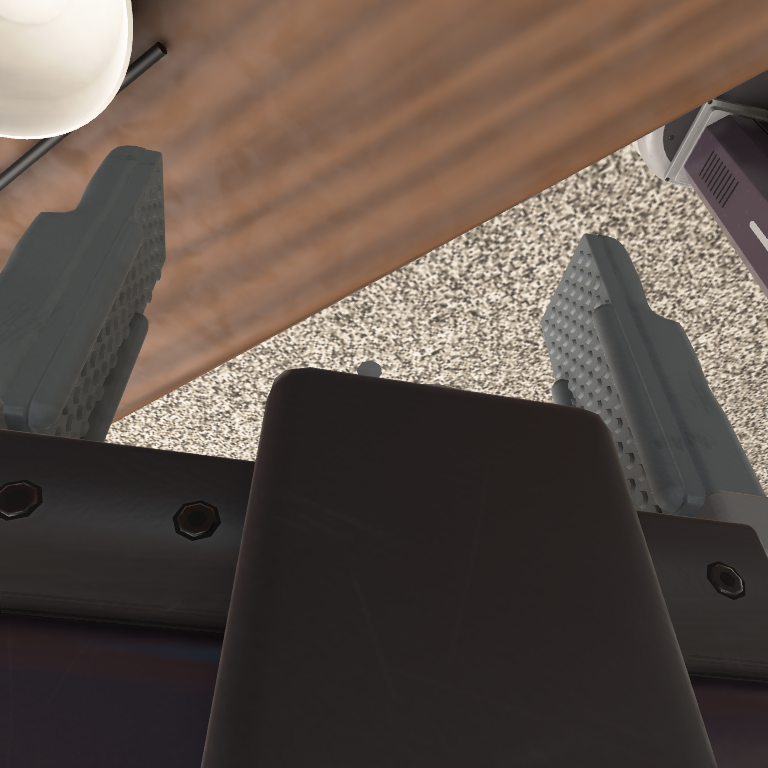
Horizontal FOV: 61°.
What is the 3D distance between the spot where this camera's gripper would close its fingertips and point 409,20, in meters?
0.25

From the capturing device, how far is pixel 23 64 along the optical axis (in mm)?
343

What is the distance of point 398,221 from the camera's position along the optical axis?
1.402 ft

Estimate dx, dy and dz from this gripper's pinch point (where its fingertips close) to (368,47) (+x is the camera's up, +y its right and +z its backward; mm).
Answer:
(148, -5, -197)

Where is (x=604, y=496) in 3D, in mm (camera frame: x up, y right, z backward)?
(-9, 18, -53)

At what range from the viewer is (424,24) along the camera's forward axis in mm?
344

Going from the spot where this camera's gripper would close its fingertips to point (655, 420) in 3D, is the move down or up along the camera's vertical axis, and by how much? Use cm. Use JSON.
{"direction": "down", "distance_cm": 3.9}

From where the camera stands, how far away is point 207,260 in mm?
448

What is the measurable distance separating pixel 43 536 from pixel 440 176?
376 mm

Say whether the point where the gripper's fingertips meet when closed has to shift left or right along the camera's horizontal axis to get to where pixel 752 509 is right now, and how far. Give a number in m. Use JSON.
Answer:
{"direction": "right", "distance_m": 0.058}

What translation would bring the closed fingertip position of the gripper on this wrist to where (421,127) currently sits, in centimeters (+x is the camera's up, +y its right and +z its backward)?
(11.7, 2.5, -22.8)

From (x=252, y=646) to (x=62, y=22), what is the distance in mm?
391

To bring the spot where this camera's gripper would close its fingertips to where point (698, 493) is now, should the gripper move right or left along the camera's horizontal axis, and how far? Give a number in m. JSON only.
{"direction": "right", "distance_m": 0.051}

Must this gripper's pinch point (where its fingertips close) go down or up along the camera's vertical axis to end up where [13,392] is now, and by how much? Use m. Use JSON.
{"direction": "down", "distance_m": 0.034}

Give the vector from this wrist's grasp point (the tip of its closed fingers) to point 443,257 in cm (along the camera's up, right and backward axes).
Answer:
(23.7, 13.0, -124.0)

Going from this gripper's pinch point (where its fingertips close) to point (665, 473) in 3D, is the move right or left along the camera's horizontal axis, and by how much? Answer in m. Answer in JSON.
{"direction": "right", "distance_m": 0.047}

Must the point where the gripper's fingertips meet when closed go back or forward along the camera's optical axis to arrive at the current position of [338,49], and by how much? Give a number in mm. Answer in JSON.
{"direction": "forward", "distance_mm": 198}

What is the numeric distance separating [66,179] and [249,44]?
14.7 centimetres

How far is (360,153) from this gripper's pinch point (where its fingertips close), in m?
0.26

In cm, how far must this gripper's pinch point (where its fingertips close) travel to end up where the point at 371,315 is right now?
135.8
